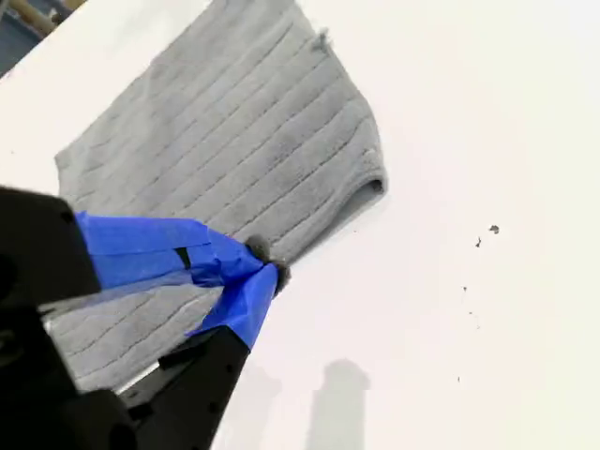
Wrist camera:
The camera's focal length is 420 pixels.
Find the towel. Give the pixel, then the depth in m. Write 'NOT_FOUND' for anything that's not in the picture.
(x=234, y=141), 0.278 m

